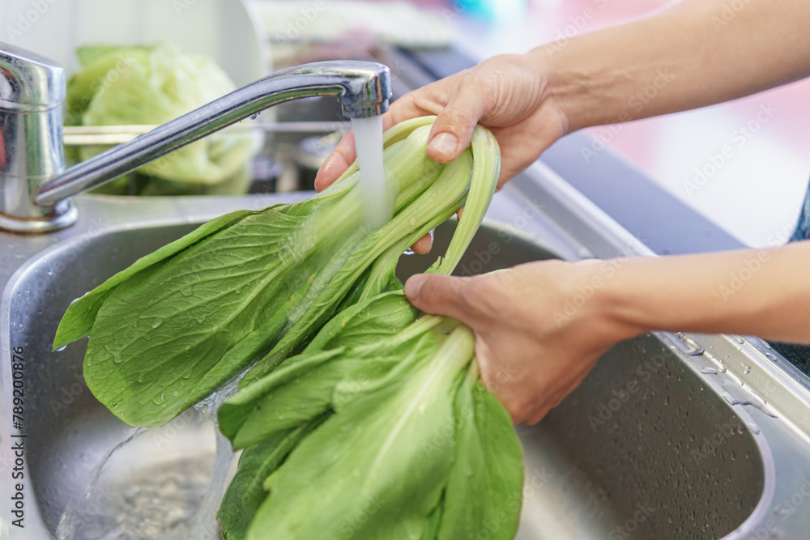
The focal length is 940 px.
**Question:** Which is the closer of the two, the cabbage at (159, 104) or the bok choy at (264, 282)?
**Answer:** bok choy

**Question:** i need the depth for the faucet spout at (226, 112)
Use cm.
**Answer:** 49.7

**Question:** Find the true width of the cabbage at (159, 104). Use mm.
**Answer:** 168

